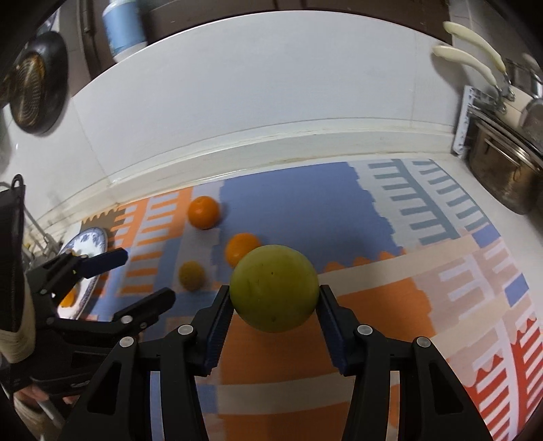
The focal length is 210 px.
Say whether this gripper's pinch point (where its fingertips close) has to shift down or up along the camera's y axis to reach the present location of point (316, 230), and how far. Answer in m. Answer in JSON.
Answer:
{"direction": "up", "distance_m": 0.040}

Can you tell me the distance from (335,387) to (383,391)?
0.100 metres

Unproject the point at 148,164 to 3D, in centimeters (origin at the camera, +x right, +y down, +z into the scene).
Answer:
(-21.9, -12.0, 30.2)

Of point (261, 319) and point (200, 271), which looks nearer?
point (261, 319)

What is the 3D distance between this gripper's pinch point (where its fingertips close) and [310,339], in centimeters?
5.4

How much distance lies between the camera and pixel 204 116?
265 mm

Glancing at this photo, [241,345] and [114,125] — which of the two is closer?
[241,345]

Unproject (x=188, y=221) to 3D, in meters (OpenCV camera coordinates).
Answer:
(-0.102, -0.014, 0.234)

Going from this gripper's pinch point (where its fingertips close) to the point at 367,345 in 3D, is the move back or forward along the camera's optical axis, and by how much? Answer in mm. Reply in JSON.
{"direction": "back", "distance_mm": 68}

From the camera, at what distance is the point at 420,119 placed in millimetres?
281

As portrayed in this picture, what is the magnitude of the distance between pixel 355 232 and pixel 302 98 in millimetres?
210

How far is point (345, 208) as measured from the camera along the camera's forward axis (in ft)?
0.769

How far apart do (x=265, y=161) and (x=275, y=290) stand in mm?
267

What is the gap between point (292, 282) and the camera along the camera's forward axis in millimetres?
92

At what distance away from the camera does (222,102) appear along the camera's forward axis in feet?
0.830

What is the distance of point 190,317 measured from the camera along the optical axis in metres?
0.168

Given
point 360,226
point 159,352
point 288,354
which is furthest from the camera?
point 360,226

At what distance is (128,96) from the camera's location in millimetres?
208

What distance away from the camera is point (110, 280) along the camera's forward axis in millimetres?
206

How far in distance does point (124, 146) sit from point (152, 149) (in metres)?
0.058

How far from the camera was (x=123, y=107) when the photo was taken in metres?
0.217

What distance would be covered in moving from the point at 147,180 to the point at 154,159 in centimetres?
4.0

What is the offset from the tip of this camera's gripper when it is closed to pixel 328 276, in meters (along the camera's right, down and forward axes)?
(0.047, 0.002, 0.050)

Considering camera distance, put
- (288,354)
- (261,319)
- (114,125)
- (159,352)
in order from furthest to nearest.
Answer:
(114,125)
(288,354)
(261,319)
(159,352)

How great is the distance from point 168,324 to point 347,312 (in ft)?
0.528

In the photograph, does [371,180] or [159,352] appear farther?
[371,180]

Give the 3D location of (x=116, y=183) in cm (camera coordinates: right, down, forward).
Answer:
(-29.8, -9.5, 30.5)
